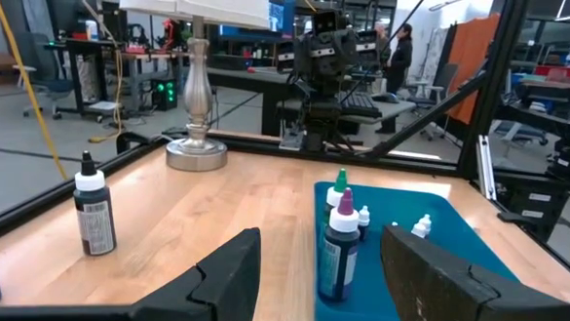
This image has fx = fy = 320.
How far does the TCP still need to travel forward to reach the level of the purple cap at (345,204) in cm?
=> About 18.2 cm.
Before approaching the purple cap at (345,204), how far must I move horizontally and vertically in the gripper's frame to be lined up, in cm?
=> Move 4.3 cm to the right and 7.2 cm down.
